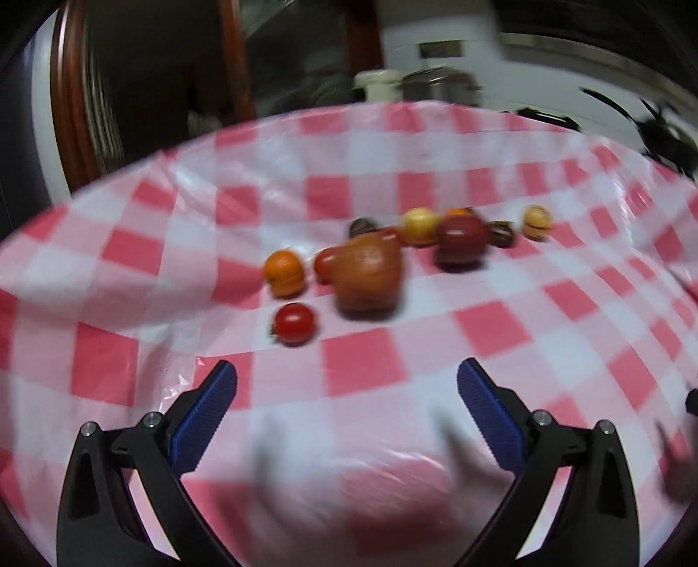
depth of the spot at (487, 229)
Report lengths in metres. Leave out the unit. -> 0.240
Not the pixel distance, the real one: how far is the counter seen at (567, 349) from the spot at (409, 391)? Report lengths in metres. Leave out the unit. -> 0.143
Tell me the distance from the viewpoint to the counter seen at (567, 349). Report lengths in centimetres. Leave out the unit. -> 16.4
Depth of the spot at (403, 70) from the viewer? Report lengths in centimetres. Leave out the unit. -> 105.8
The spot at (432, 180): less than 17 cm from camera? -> No
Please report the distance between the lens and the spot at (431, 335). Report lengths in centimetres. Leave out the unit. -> 20.2
